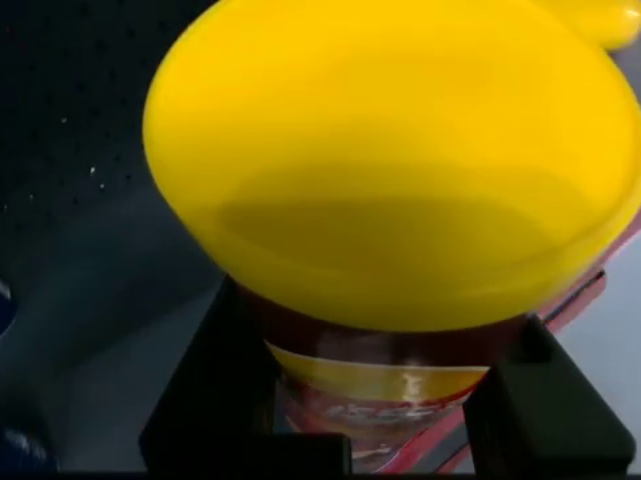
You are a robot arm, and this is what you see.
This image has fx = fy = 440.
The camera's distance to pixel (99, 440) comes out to 27.7 cm.
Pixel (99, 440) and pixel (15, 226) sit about 22.0 cm from each other.
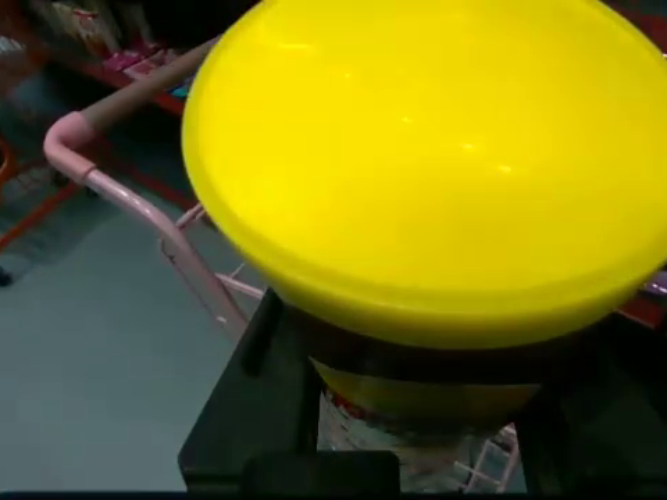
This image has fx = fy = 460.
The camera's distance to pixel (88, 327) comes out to 158.6 cm.
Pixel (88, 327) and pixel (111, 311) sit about 8.4 cm from each other.
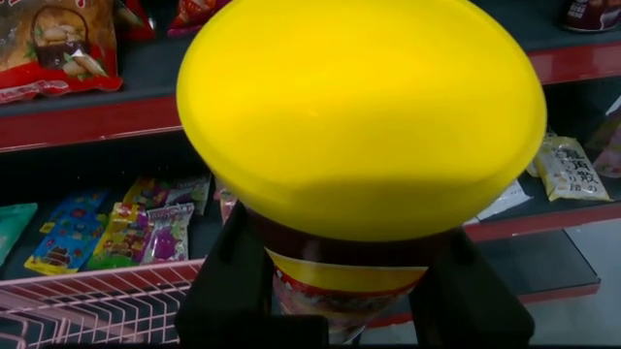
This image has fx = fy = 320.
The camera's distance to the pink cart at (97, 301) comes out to 52.6 cm.
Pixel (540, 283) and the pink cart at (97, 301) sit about 122.9 cm from each other.
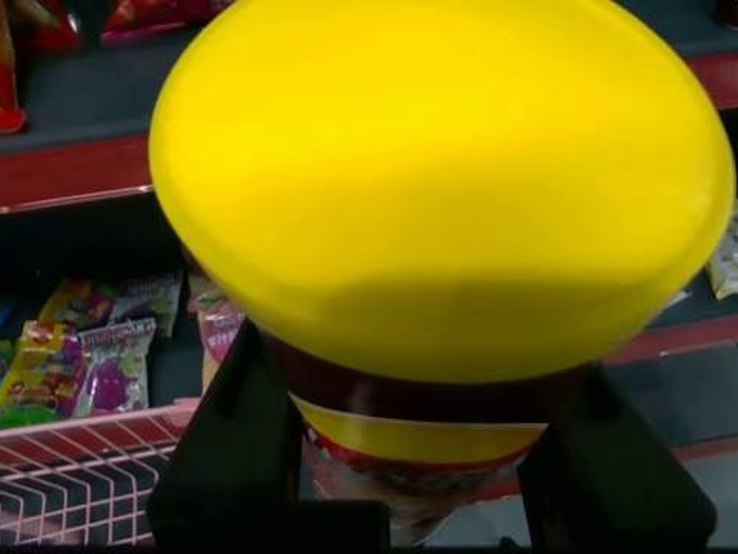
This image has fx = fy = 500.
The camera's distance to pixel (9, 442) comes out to 43.4 cm.
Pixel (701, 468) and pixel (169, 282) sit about 114.0 cm from each other.
